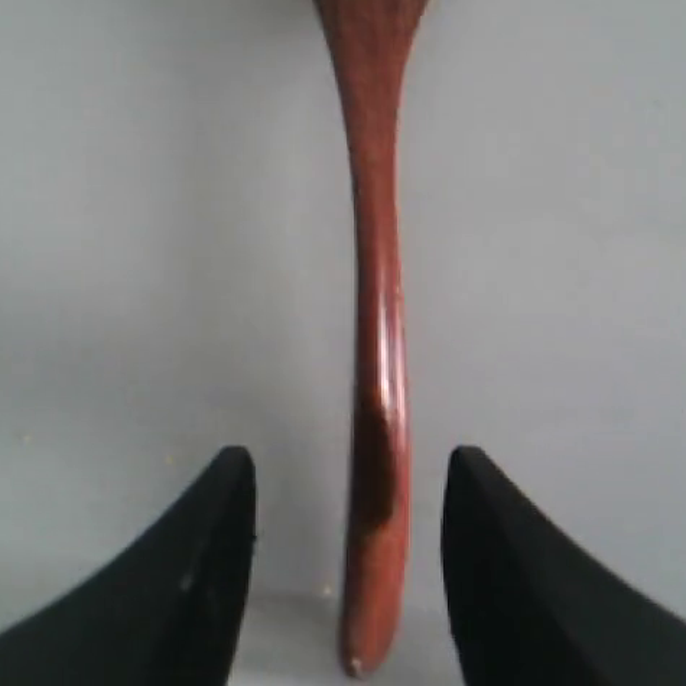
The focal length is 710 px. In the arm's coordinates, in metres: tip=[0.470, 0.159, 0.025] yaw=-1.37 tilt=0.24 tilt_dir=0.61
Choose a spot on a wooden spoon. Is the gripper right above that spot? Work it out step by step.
Wooden spoon: pixel (368, 28)
Where the gripper would land: (362, 451)
Offset right in the image ≈ -0.001 m
Offset up in the image ≈ 0.081 m
Image right, in the arm's axes = (cos(yaw), sin(yaw)) = (cos(-1.37), sin(-1.37)) = (0.199, -0.980)
Image up, in the arm's axes = (-sin(yaw), cos(yaw)) = (0.980, 0.199)
Move = offset right · image right + offset up · image up = -0.001 · (0.199, -0.980) + 0.081 · (0.980, 0.199) = (0.079, 0.017) m
Goal = tip + move = (0.470, 0.159) + (0.079, 0.017) = (0.549, 0.176) m
Distance to move = √(0.079² + 0.017²) = 0.081 m
Lined up (within 0.02 m)? 0.081 ≥ 0.02, so no
